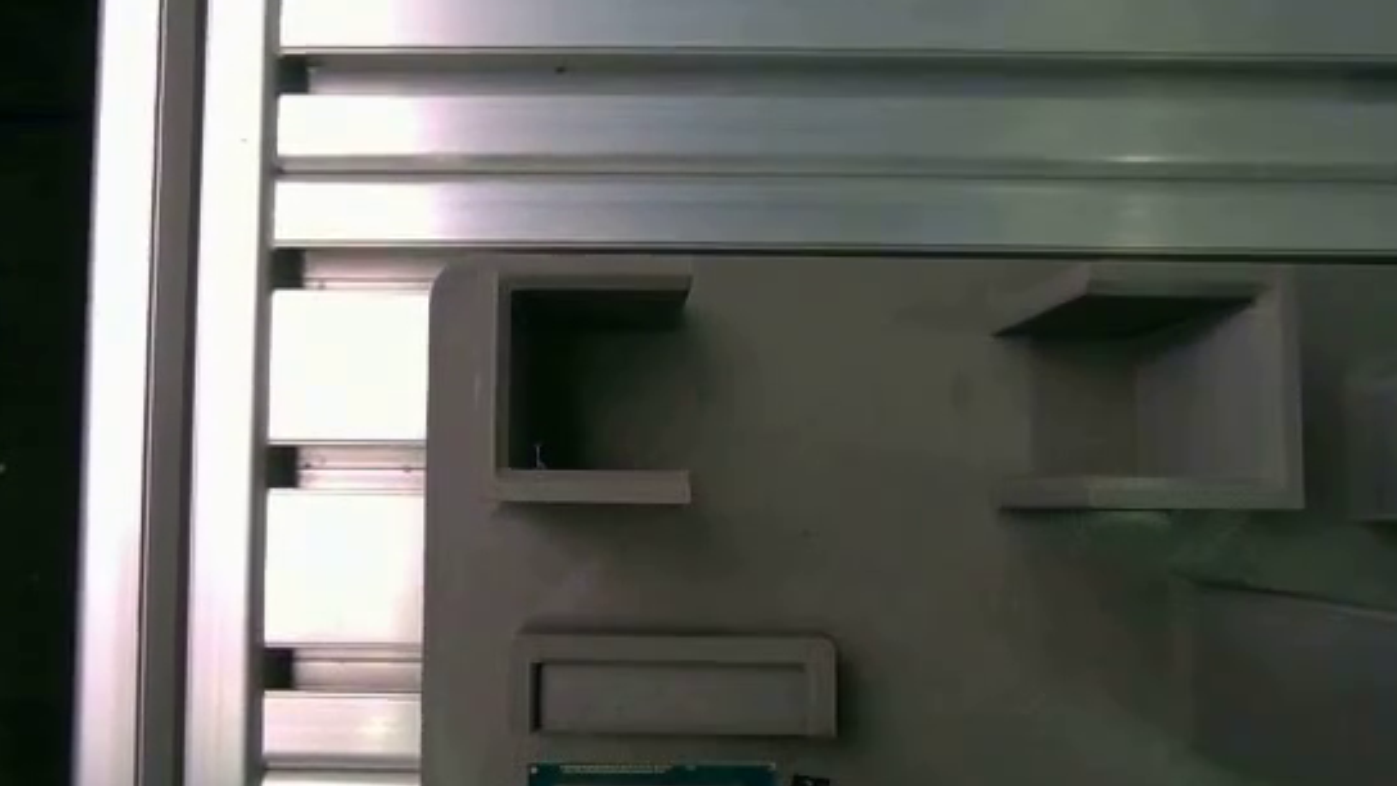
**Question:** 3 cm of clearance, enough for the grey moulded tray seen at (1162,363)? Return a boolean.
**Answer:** False

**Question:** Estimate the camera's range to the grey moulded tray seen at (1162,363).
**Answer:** 7.2 in

